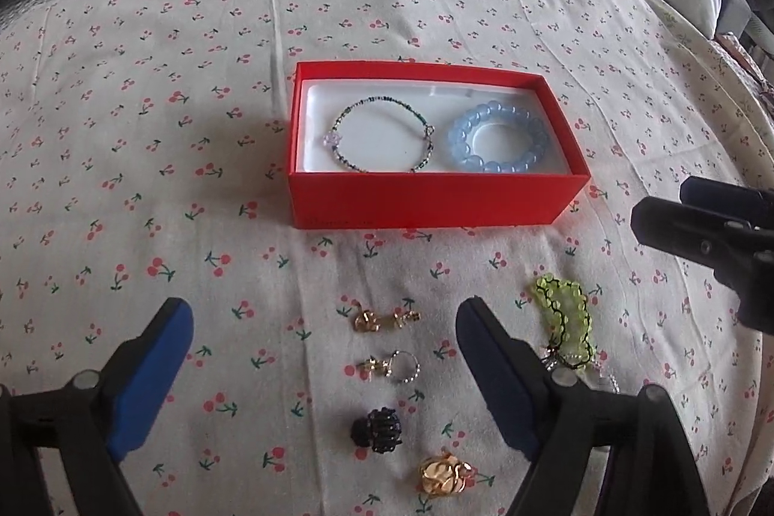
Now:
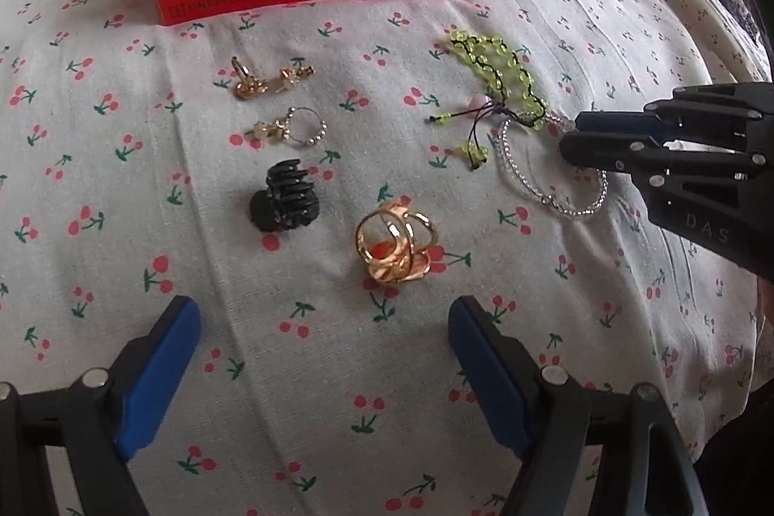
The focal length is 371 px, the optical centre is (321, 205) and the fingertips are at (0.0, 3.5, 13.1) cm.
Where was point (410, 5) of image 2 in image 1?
[511, 244]
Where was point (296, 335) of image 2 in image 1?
[364, 515]
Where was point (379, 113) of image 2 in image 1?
[461, 365]
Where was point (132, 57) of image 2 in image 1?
[267, 267]
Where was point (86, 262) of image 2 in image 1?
[217, 434]
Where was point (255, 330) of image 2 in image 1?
[338, 508]
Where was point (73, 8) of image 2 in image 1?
[207, 178]
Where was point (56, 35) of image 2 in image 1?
[191, 206]
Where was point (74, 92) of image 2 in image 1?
[213, 288]
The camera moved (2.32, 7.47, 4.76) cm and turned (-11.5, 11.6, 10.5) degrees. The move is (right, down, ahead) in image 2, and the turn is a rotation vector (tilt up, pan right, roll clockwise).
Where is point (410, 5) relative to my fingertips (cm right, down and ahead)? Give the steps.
Match in image 1: (511, 244)
Lens distortion: too large to triangulate
Depth: about 18.3 cm
Right of the camera: about 5.0 cm
Down from the camera: about -11.2 cm
From the fingertips = (right, down, depth) - fingertips = (5.0, -11.2, 18.3) - (0.0, 3.5, 13.1) = (5.0, -14.7, 5.2) cm
Is that point where the fingertips would close? no
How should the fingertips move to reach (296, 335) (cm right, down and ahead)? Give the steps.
Match in image 1: (364, 515)
Lens distortion: too large to triangulate
Depth: about 11.5 cm
Right of the camera: about -0.8 cm
Down from the camera: about 4.2 cm
From the fingertips = (right, down, depth) - fingertips = (-0.8, 4.2, 11.5) - (0.0, 3.5, 13.1) = (-0.8, 0.7, -1.6) cm
Is that point where the fingertips would close? yes
